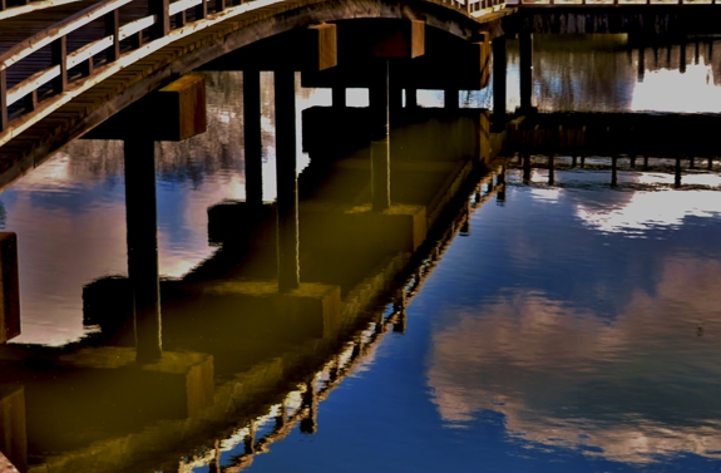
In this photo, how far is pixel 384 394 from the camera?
14997mm

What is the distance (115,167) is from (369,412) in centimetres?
1571

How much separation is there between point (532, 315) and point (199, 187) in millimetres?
10257

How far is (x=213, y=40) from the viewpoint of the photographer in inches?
676

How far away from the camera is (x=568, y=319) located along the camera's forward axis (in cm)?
1771

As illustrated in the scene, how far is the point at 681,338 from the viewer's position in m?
16.7

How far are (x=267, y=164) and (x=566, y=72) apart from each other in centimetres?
1791

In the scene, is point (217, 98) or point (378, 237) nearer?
point (378, 237)

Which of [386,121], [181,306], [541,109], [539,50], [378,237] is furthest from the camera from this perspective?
[539,50]

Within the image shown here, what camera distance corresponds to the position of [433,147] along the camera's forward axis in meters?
31.1

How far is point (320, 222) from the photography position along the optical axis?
77.4 feet

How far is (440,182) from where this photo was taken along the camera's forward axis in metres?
27.4

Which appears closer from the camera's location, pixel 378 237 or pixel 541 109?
pixel 378 237

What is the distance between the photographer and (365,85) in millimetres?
28981

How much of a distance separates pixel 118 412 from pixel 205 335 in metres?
3.03

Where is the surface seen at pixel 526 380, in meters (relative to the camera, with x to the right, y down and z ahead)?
(1.74, 1.52, 15.17)

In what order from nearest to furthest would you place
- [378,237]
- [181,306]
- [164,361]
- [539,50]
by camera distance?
1. [164,361]
2. [181,306]
3. [378,237]
4. [539,50]

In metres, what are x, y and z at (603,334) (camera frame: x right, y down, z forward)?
(2.85, 1.15, 16.87)

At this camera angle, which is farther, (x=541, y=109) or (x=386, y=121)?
(x=541, y=109)

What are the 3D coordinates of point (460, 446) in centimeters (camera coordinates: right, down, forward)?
(93, 193, 1333)

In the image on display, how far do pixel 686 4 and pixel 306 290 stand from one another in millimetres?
19446

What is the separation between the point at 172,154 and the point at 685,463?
1935cm

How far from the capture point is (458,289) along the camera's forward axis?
63.5ft
